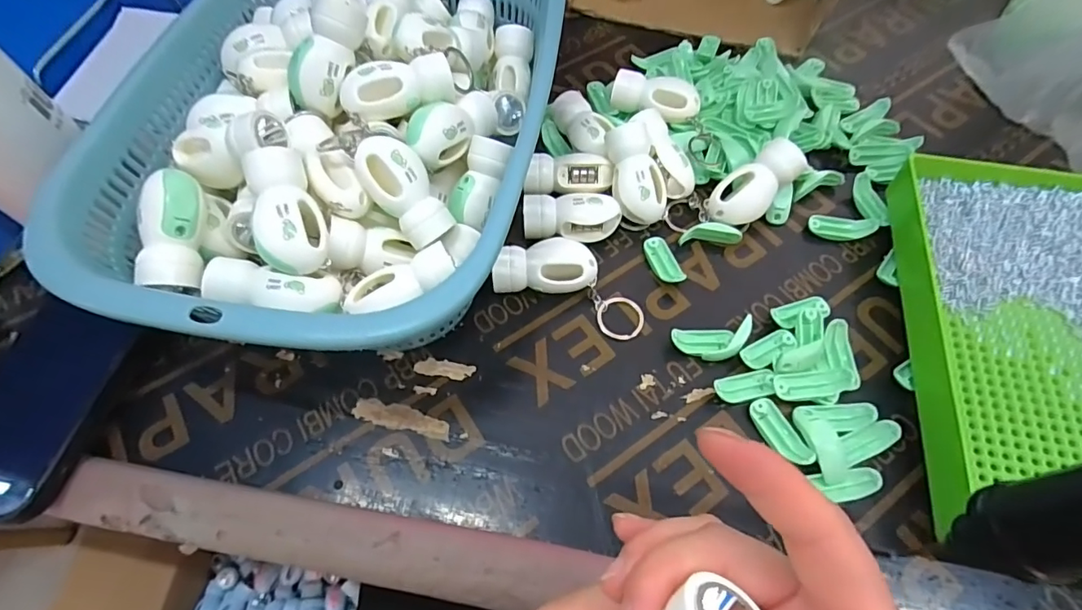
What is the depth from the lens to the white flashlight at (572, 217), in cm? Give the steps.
Opposite edges: (523, 217), (622, 217)
Physical span across the view ≈ 6.8 cm
Span in pixels = 622 − 523 = 99 px
Focal length ≈ 510 px
Depth = focal length × physical span ÷ span in pixels = 510 × 6.8 ÷ 99 = 35.0 cm
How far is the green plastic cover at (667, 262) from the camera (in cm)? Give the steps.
Opposite edges: (648, 237), (676, 283)
Physical span across the view ≈ 3.6 cm
Span in pixels = √((676 − 648)² + (283 − 237)²) = 54 px
Depth = focal length × physical span ÷ span in pixels = 510 × 3.6 ÷ 54 = 34.0 cm
